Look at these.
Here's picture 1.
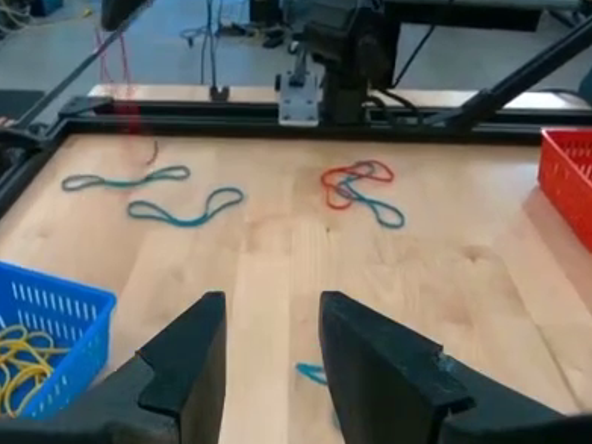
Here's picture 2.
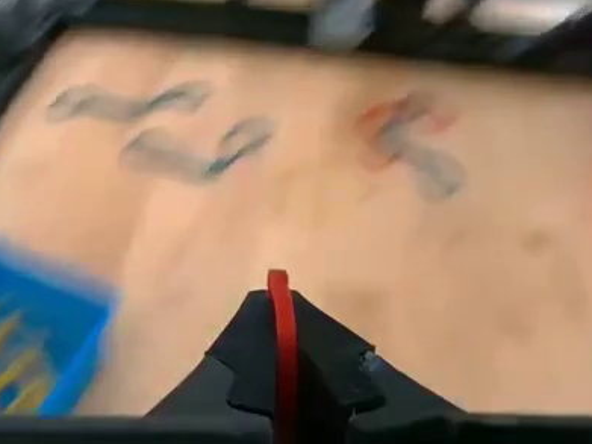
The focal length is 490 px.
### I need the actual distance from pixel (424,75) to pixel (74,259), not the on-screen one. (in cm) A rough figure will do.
39

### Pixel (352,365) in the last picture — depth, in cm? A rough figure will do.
7

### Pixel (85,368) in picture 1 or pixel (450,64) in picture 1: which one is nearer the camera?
pixel (85,368) in picture 1

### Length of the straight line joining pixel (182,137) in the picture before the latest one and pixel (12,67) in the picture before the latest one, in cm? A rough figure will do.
333

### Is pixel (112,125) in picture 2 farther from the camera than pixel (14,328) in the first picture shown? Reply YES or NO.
YES.

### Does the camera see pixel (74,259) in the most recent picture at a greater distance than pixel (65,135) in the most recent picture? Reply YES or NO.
NO.

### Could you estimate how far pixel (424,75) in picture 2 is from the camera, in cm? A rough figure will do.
53

